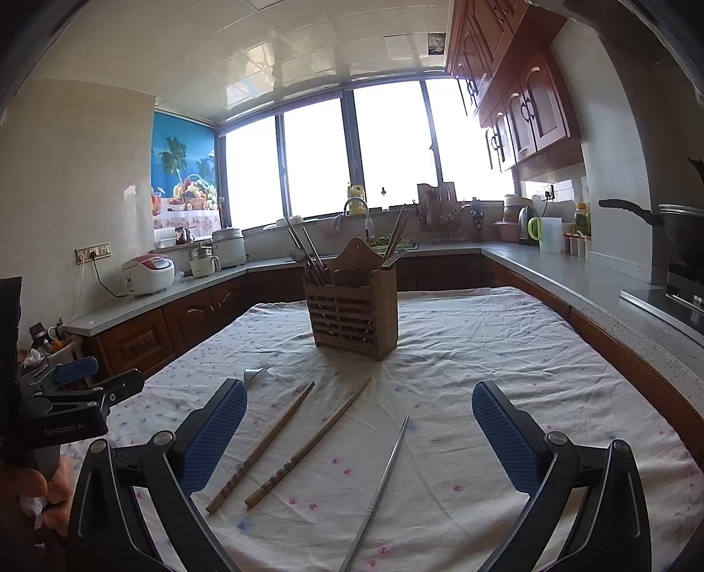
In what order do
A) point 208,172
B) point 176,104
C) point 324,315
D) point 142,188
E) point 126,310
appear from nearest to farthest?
point 324,315
point 126,310
point 142,188
point 176,104
point 208,172

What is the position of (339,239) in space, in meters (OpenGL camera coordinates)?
(-0.139, 0.469, -2.008)

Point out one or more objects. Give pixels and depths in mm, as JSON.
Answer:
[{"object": "white flowered cloth", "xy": [484, 352], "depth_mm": 381}, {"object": "metal chopstick", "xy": [382, 481], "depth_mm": 191}, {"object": "wooden utensil holder", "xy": [354, 319], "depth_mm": 422}]

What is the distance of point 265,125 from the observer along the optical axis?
2063mm

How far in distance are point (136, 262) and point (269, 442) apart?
4.546ft

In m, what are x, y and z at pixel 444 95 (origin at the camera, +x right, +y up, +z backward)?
(0.728, 1.727, -1.693)

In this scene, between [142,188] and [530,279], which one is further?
[142,188]

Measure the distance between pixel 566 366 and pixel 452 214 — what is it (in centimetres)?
151.6

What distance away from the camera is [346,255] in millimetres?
476

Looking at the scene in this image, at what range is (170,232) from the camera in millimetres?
1597

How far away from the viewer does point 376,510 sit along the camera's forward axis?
0.533 feet

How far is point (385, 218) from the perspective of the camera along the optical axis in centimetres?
188.6

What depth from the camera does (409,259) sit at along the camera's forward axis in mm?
1416

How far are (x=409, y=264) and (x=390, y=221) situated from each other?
0.600 meters

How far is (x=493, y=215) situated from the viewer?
1.613m

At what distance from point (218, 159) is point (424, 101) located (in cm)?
199.4

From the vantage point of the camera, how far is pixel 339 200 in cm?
215.1

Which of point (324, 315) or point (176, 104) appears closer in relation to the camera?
point (324, 315)
